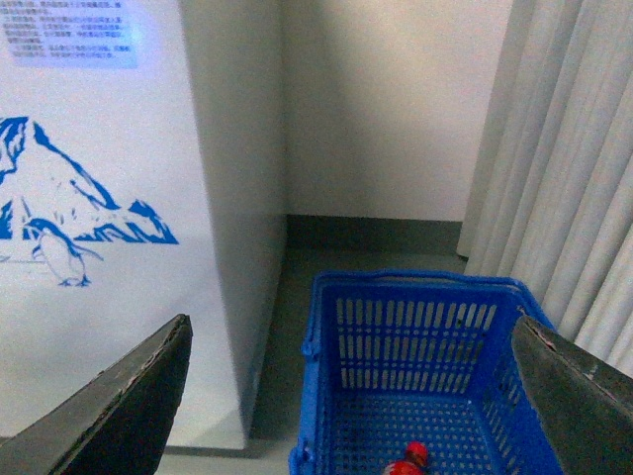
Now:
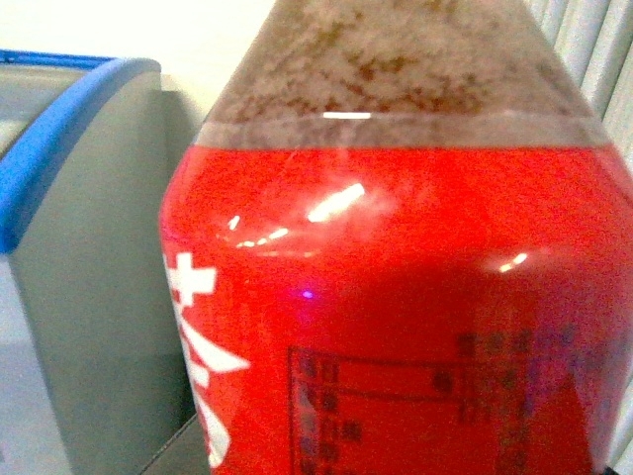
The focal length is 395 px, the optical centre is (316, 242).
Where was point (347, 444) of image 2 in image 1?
out of view
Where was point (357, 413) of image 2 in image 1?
out of view
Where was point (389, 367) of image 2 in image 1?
out of view
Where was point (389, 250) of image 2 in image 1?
out of view
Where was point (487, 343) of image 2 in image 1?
out of view
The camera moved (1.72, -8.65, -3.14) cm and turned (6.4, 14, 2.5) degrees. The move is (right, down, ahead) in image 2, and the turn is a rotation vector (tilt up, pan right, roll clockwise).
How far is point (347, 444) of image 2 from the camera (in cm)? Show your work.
In image 1: out of view, so can't triangulate
Depth by eye ≈ 5.5 cm
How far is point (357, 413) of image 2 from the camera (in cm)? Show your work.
In image 1: out of view, so can't triangulate
Depth by eye ≈ 5.3 cm
